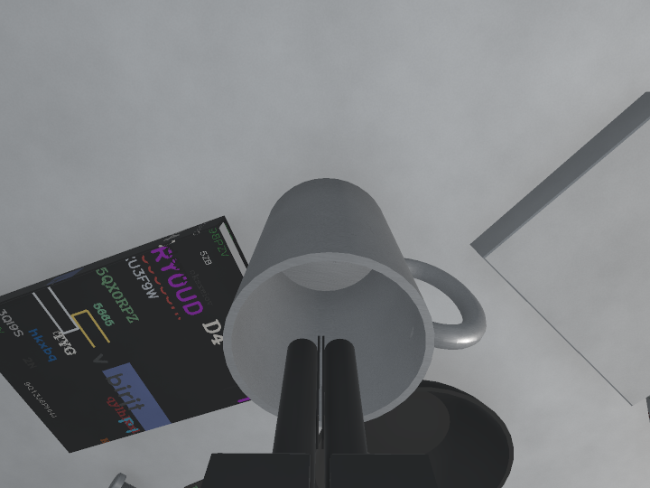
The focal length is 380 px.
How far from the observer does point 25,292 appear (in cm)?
23.0

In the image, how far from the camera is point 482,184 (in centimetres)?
22.2

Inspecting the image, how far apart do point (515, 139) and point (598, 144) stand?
1.61 inches

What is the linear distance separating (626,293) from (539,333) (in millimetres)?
58

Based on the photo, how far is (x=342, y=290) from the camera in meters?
0.24

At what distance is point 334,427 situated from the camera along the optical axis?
3.68 inches

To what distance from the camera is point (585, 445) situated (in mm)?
301

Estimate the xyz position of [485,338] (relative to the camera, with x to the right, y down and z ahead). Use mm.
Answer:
(110, 64, 262)

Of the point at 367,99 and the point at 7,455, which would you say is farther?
the point at 7,455

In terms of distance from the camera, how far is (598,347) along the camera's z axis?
23.9cm

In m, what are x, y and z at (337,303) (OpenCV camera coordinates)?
(0.007, 0.035, 0.228)

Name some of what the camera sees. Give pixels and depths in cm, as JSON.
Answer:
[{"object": "box", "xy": [589, 250], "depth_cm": 21.4}, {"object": "book", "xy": [126, 338], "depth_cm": 23.9}, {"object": "bowl", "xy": [442, 435], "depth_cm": 29.0}, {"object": "mug", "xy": [339, 299], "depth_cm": 23.1}]

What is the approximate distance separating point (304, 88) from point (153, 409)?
230 mm

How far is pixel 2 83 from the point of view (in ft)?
0.66

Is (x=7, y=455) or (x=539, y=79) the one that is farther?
(x=7, y=455)

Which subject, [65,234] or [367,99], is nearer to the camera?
[367,99]

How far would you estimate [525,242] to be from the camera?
21.2 centimetres

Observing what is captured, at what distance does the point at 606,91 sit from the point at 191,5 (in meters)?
0.22
